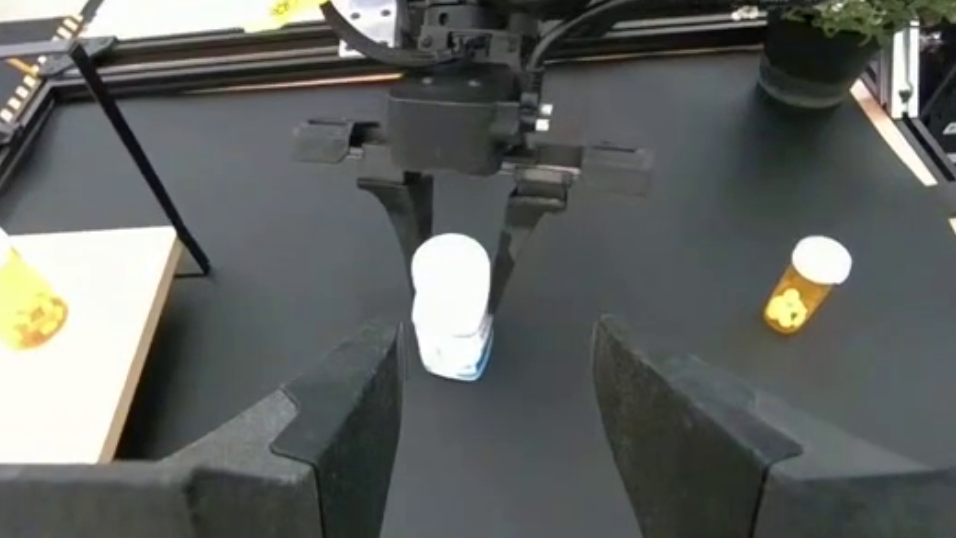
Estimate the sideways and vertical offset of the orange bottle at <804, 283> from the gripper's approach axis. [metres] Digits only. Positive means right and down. [+0.19, +0.07]
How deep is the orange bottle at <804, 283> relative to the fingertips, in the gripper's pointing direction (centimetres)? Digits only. 20
